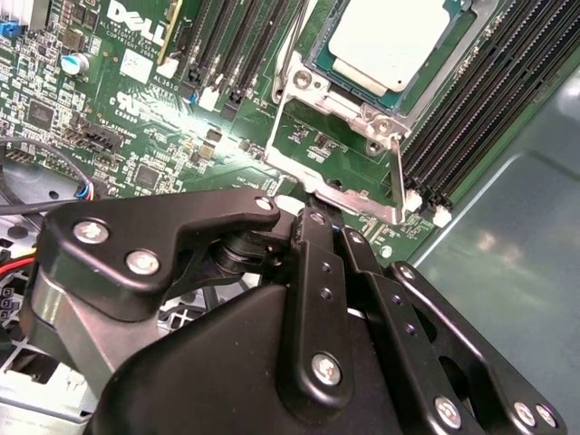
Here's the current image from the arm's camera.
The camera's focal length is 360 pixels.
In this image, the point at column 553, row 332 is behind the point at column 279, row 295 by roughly 0.05 meters.
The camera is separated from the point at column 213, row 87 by 0.16 meters.
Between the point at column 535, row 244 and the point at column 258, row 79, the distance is 0.15 meters.
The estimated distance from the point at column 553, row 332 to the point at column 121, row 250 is 0.15 meters.
